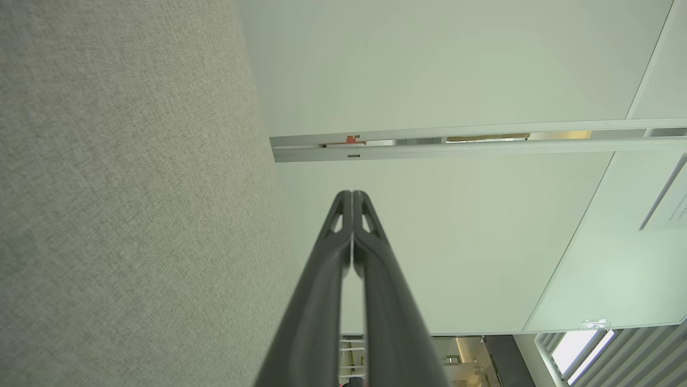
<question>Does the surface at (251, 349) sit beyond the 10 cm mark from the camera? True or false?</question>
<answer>true</answer>
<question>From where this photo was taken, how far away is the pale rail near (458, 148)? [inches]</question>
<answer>roughly 28.2 in</answer>
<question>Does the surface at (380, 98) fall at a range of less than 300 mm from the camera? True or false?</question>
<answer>false</answer>
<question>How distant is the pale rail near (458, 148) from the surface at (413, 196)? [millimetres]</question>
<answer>roughly 190 mm</answer>
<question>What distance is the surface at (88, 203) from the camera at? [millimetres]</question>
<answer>roughly 134 mm</answer>
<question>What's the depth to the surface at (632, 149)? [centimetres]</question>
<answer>roughly 65.9 cm</answer>
